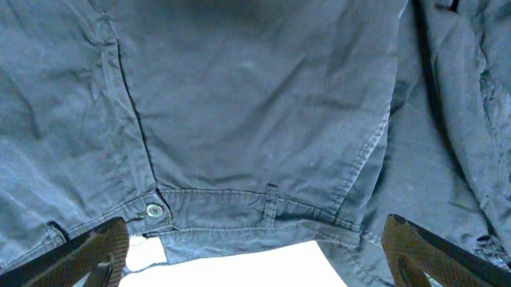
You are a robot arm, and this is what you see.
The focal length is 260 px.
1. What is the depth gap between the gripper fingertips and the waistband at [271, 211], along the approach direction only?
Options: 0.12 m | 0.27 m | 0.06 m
0.12 m
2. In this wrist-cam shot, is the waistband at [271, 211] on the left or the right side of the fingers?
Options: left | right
right
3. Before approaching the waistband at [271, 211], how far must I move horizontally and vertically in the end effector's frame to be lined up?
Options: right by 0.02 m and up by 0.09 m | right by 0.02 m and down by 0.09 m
right by 0.02 m and down by 0.09 m
